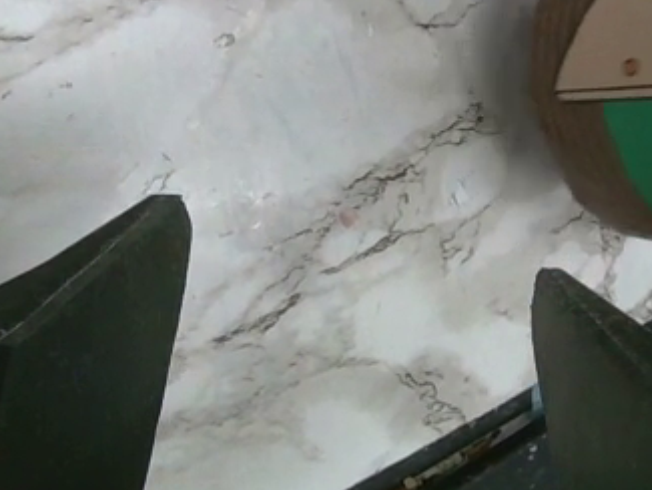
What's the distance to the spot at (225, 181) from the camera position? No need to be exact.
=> 22 centimeters.
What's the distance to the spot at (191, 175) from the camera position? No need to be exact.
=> 22 centimeters.
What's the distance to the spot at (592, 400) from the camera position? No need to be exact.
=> 10 centimeters.
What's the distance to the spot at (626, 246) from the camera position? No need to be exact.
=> 34 centimeters.
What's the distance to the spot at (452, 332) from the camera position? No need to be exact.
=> 29 centimeters.
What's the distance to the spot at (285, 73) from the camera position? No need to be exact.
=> 23 centimeters.
